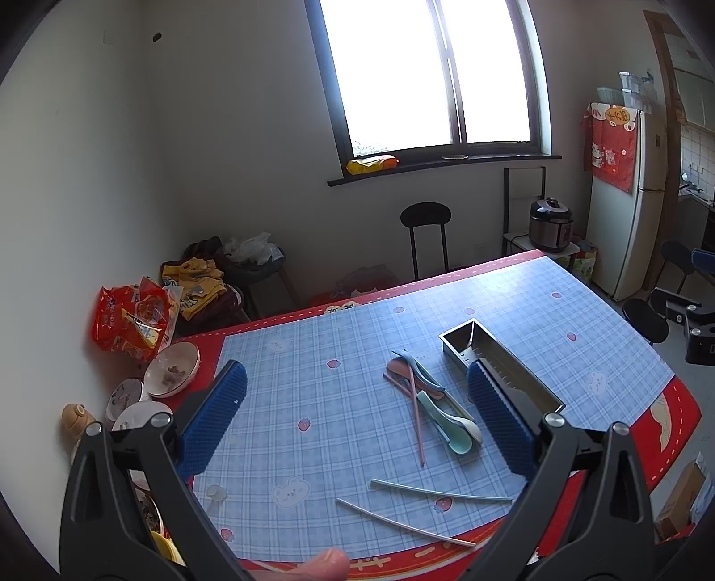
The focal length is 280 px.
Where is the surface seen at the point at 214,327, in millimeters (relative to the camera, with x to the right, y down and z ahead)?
(-500, 142, 870)

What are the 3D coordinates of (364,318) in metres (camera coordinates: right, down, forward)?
(0.019, 0.080, 0.709)

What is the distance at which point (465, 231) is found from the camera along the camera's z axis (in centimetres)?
156.1

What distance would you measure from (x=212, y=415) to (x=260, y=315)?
4.986ft

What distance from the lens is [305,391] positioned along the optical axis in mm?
544

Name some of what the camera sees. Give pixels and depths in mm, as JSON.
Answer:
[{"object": "spoons", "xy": [447, 420], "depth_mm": 410}]

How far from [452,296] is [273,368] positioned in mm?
492

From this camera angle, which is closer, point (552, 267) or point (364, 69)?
point (552, 267)

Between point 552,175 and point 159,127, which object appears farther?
point 552,175

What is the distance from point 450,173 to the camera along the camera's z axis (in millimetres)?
1356

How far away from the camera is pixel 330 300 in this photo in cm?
145.4

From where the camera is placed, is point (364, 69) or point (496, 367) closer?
point (496, 367)

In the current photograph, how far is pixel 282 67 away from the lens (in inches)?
37.77

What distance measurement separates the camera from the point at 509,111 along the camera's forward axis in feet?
4.368

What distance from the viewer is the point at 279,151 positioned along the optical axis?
46.17 inches

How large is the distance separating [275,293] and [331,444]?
1136 millimetres

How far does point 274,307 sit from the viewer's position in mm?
1513

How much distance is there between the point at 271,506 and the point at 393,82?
1.707 m
